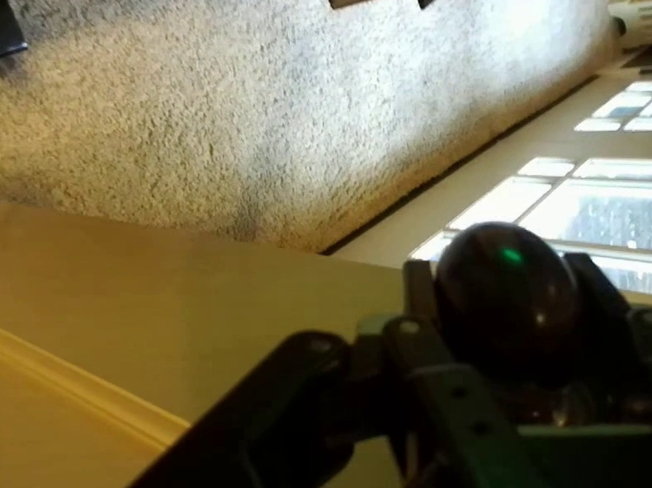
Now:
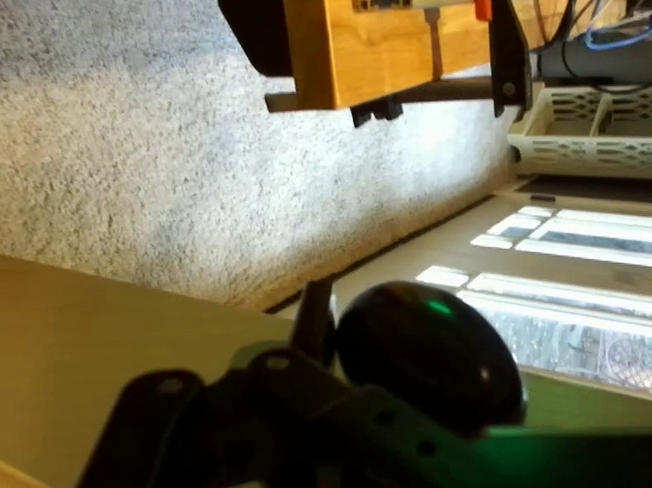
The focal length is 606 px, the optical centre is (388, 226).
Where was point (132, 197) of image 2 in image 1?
[227, 124]
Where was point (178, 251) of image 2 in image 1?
[279, 172]
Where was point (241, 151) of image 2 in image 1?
[325, 64]
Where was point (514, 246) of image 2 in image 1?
[623, 126]
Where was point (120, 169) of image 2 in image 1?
[211, 98]
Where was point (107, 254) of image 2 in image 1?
[214, 181]
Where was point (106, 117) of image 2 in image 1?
[190, 48]
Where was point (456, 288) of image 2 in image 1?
[561, 178]
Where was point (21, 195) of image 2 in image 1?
[128, 134]
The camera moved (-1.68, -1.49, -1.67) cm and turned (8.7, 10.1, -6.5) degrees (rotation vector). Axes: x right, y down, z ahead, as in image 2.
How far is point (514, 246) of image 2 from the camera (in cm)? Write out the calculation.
In image 1: (623, 126)
Lens distortion: small
With the camera's turn undone = (623, 126) rotated by (-8.7, -10.1, 6.5) degrees = (509, 241)
Disparity in x = 509 − 514 = -5 px, too small to triangulate
Estimated depth ≈ 192.3 cm
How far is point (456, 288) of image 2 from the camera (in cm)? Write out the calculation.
In image 1: (561, 178)
Lens distortion: small
With the camera's turn undone = (561, 178) rotated by (-8.7, -10.1, 6.5) degrees = (449, 284)
Disparity in x = 449 − 456 = -7 px, too small to triangulate
Estimated depth ≈ 158.5 cm
